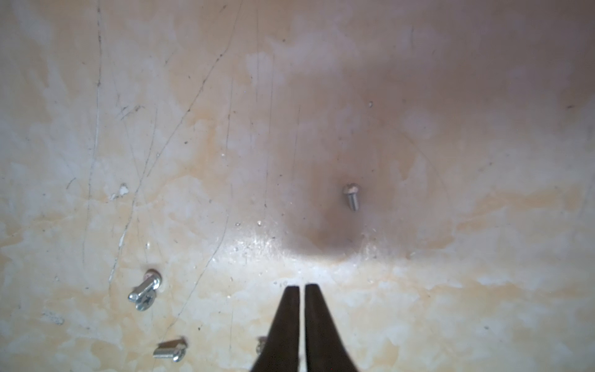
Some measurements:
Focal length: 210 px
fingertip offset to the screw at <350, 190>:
Right by 28 millimeters, up by 33 millimeters and forward by 40 millimeters.
